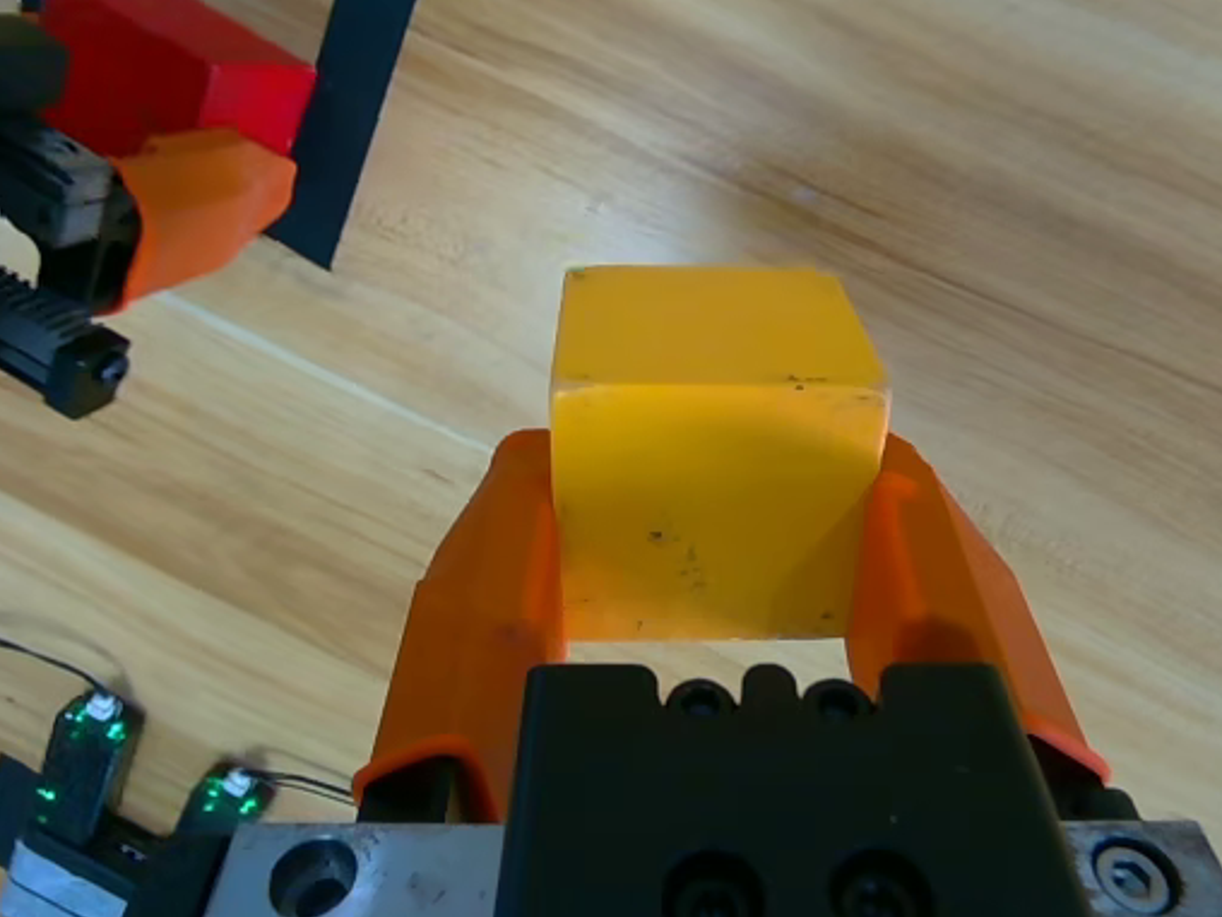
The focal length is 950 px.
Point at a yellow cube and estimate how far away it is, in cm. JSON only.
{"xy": [718, 393], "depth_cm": 11.9}
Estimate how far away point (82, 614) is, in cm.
31.1
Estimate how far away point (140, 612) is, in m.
0.307
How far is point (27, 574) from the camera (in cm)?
31.0
